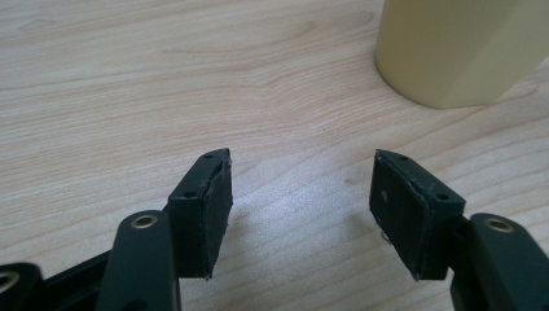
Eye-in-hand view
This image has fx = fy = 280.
(1) depth from camera for the surface at (180, 20)
Solution: Depth: 18.8 centimeters.
(2) Depth to the surface at (329, 16), please.
Solution: The depth is 18.9 centimeters.
(3) What's the range from the camera to the surface at (269, 220)?
Solution: The surface at (269, 220) sits about 11.4 centimeters away.
(4) depth from camera for the surface at (44, 47)
Solution: Roughly 17.4 centimeters.
(5) From this vantage point, how far off is the surface at (435, 134)?
Solution: I'd estimate 13.6 centimeters.
(6) depth of the surface at (356, 214)
Solution: Estimated at 11.5 centimeters.
